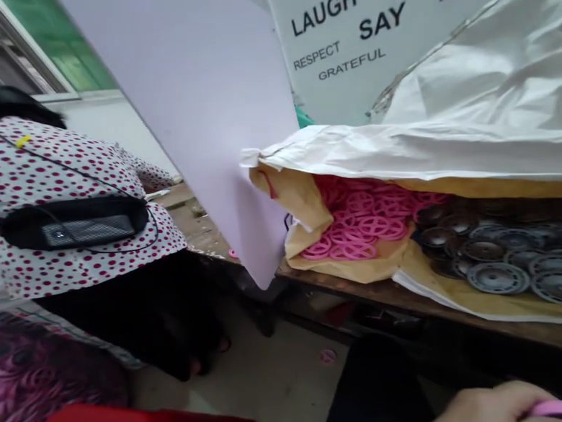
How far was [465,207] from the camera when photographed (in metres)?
0.452

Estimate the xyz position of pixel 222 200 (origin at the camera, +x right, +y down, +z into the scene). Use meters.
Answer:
(-0.086, -0.019, 0.342)

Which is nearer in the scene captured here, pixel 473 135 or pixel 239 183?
pixel 473 135

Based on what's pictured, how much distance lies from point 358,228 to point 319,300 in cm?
67.9

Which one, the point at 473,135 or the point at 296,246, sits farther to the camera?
the point at 296,246

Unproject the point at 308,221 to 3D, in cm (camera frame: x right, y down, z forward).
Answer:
(5.2, 2.8, 43.3)

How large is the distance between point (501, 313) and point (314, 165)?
0.356m

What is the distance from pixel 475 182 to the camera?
0.337 meters

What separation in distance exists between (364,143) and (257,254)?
0.287 m

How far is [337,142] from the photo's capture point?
35.9 cm

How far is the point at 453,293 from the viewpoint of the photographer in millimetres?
323

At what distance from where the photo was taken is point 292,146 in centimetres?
34.9

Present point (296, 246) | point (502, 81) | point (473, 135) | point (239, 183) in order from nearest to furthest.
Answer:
point (473, 135) < point (239, 183) < point (296, 246) < point (502, 81)

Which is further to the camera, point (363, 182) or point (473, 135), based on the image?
point (363, 182)

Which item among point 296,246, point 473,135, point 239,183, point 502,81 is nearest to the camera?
point 473,135

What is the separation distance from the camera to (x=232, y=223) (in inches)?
13.82

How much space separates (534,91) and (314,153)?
1.529 feet

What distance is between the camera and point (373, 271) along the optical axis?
0.388 metres

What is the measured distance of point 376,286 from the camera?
38.5cm

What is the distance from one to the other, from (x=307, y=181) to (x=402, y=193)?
0.878 ft

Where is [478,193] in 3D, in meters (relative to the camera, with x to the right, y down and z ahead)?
(0.295, -0.034, 0.353)

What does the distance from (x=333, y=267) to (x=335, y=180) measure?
337mm

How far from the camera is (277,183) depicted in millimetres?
416
